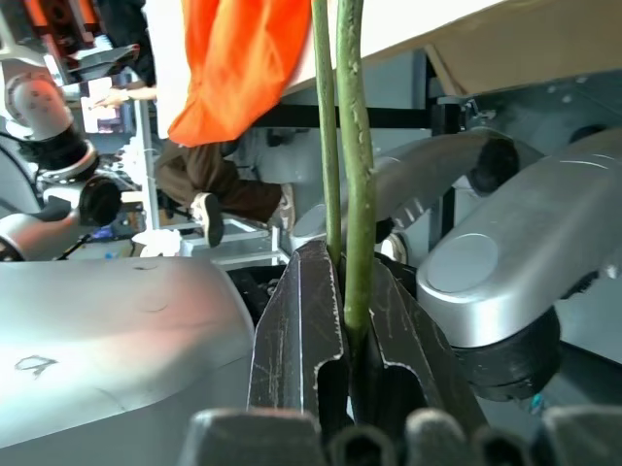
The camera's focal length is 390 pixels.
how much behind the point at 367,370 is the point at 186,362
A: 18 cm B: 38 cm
A
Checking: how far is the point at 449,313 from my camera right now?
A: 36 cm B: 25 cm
B
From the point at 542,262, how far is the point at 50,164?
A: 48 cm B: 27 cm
A
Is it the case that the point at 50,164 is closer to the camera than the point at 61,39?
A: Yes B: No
B
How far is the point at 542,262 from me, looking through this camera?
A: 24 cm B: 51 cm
A
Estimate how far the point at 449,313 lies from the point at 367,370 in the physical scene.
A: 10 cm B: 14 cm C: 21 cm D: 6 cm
C
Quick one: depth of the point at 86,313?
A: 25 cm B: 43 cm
A
